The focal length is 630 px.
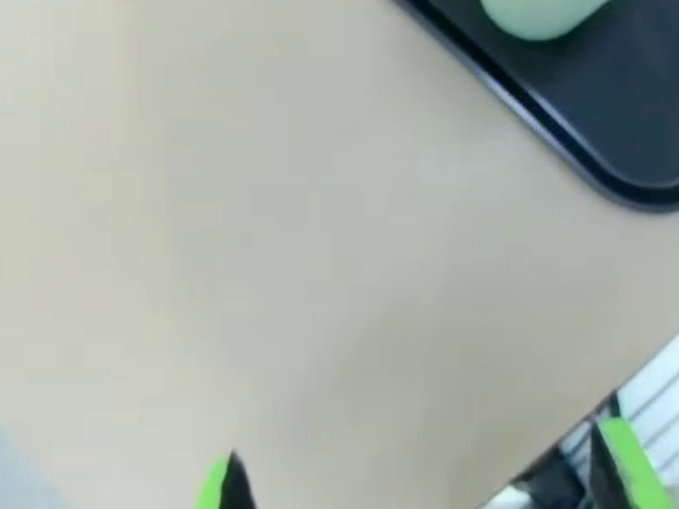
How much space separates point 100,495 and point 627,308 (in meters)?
0.396

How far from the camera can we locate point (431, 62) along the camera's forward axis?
13.54 inches

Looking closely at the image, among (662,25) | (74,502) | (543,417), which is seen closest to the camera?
(662,25)

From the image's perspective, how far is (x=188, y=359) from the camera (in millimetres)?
407

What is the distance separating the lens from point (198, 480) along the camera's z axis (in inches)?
16.64

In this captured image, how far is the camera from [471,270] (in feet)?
1.177

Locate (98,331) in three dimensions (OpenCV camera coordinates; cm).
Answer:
(-16.6, 5.4, 41.9)

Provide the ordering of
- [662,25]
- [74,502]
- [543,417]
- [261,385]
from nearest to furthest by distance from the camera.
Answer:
[662,25], [543,417], [261,385], [74,502]

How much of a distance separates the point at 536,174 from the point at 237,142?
176 mm

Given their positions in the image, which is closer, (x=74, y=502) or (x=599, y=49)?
(x=599, y=49)

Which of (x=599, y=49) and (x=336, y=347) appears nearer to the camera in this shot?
(x=599, y=49)

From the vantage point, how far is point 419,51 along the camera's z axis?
344 mm

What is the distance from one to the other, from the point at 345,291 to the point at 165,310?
12.1 cm

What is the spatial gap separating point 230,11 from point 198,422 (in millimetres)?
265

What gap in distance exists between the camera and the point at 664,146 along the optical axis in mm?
322

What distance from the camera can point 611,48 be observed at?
0.320 metres

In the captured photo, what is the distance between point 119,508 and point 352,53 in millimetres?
367

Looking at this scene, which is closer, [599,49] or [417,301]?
[599,49]

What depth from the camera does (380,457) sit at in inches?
15.37

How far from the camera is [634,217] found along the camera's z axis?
334 millimetres

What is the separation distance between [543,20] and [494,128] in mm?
92

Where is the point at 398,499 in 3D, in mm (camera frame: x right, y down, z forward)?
(36, 159, 393)

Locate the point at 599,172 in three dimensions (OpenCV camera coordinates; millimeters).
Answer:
(142, -44, 329)
